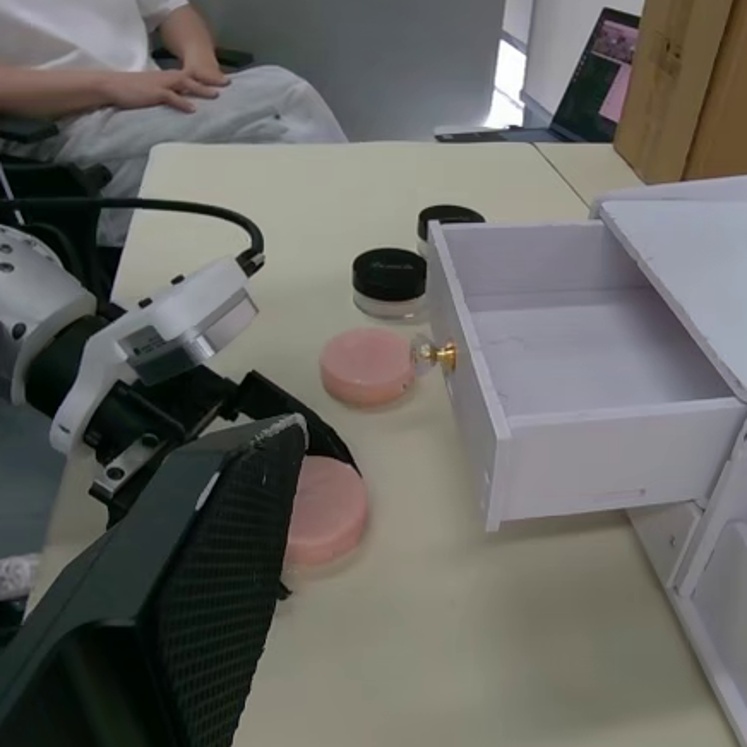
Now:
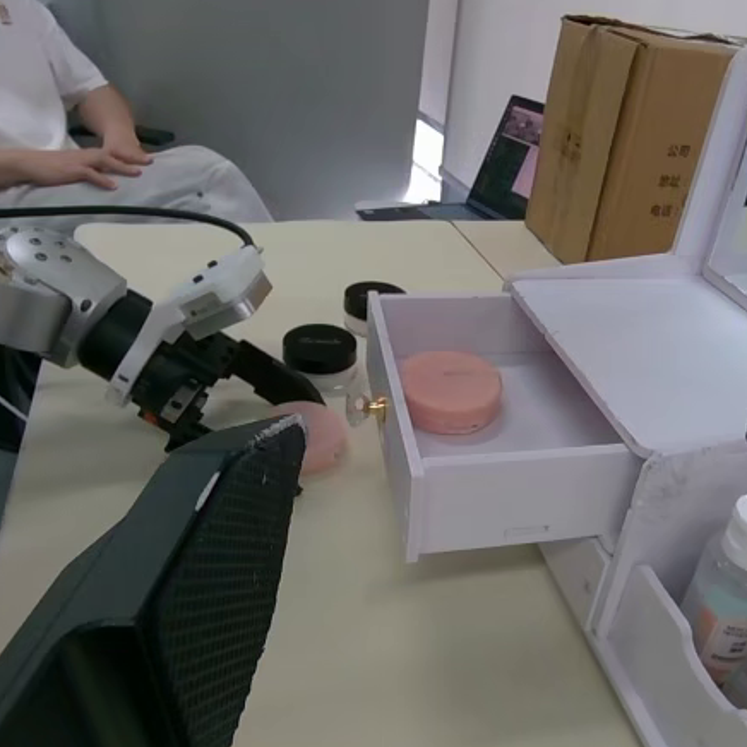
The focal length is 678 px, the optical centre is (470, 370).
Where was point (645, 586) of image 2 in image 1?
[740, 548]
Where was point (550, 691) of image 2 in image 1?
[625, 650]
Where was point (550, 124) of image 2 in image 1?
[647, 34]
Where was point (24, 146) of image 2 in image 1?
[108, 68]
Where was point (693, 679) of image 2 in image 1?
out of view
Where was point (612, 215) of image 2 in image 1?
[712, 134]
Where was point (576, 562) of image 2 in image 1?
[665, 521]
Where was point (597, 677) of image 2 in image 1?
[676, 638]
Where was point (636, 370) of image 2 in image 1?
[743, 304]
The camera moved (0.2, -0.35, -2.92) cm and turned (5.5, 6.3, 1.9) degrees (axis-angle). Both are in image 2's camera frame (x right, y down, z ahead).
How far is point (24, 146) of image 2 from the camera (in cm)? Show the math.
Match in image 1: (108, 68)
Lens distortion: small
With the camera's turn undone = (108, 68) rotated by (-5.5, -6.3, -1.9) degrees = (13, 139)
Shift in x = 13 - 24 = -11 px
Pixels from centre = 13 - 470 = -457 px
Depth = (focal length * move right - pixels from centre * move ahead) / shift = (678 * 0.2 - (-457) * (-2.92)) / (-11) = (135.6 - 1334.44) / (-11) = -1198.84 / (-11) = 109.0 cm
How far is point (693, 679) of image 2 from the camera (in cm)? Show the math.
Match in image 1: out of view, so can't triangulate
Estimated depth: about 24.7 cm
